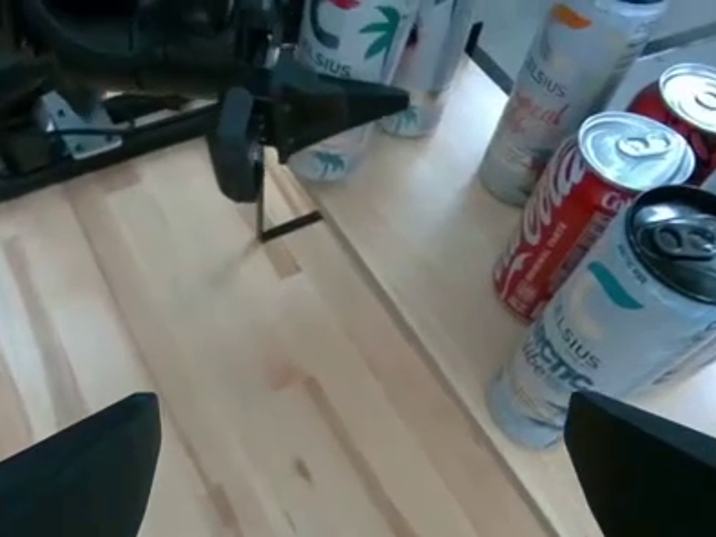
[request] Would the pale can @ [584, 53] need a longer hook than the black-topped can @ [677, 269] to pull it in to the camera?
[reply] yes
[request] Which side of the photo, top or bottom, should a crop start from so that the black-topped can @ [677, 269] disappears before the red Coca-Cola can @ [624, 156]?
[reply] bottom
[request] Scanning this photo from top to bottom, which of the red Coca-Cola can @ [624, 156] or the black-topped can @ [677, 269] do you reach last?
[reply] the black-topped can
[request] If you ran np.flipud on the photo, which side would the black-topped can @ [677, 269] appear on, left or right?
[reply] right
